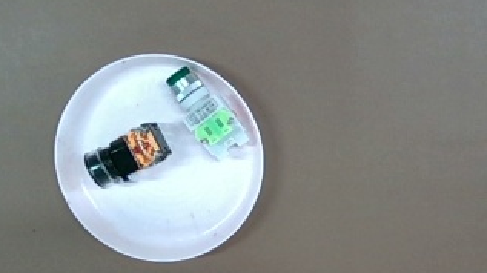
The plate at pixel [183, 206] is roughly 186 mm across.
